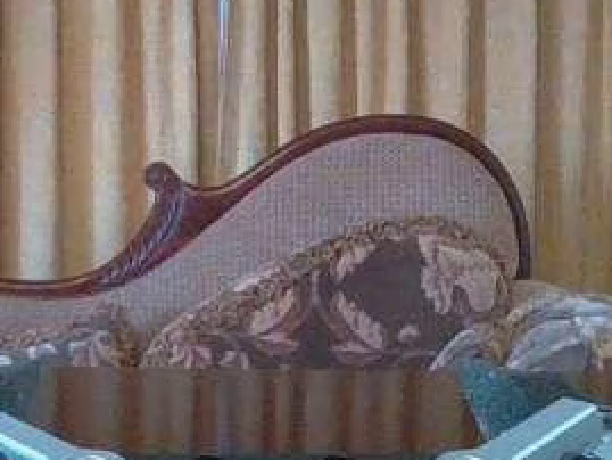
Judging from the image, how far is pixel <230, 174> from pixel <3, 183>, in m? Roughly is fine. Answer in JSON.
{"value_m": 0.64}
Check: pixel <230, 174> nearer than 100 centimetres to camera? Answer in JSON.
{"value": false}
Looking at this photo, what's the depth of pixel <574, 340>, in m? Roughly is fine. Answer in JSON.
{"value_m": 1.22}
